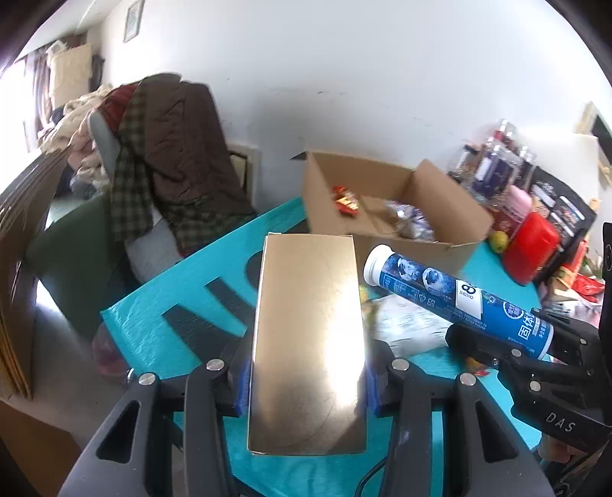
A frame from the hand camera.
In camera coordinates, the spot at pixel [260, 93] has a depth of 70.2 centimeters.
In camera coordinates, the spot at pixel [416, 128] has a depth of 53.8 centimeters.
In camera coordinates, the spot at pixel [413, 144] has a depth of 57.2 centimeters.
